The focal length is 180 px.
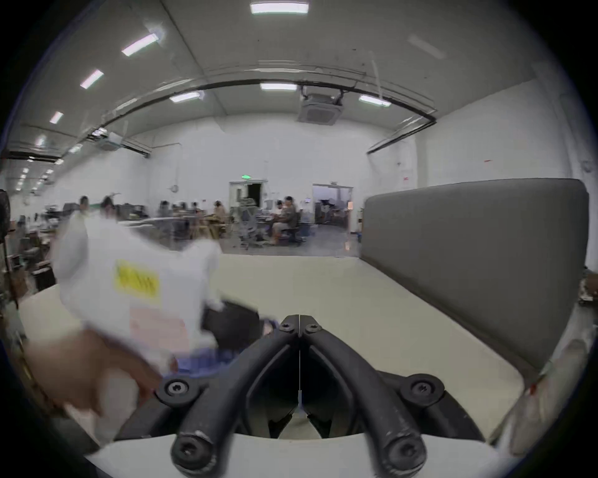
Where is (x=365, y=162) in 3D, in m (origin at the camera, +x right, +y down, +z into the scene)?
(2.943, -3.368, 6.995)

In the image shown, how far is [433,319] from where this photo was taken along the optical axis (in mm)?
485

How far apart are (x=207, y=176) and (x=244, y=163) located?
5.404 feet

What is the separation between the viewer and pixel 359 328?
497 mm

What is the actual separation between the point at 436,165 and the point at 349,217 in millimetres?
4403

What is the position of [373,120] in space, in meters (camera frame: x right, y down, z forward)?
(3.276, -5.211, 6.167)

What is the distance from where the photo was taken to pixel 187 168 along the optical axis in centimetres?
627.2

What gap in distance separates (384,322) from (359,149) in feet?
26.21

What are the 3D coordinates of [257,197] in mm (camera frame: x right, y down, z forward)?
(-1650, -1672, 6827)

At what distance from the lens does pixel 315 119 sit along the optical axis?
3.77 metres

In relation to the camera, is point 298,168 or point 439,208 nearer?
point 439,208

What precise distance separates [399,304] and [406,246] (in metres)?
0.33

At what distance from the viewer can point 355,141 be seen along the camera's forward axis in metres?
6.80

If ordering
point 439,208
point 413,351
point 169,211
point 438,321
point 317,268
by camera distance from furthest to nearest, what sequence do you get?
point 169,211 > point 317,268 > point 439,208 > point 438,321 > point 413,351

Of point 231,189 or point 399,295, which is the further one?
point 231,189

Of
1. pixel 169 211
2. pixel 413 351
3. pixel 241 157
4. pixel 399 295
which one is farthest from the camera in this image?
pixel 241 157

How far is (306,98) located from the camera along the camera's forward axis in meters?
3.12

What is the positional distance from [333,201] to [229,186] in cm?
433.3

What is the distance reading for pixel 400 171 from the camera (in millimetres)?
6974

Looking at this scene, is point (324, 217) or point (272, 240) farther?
point (324, 217)

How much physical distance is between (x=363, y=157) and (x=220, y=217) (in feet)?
20.68

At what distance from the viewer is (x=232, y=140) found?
6.33m

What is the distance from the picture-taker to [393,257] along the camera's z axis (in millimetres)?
923
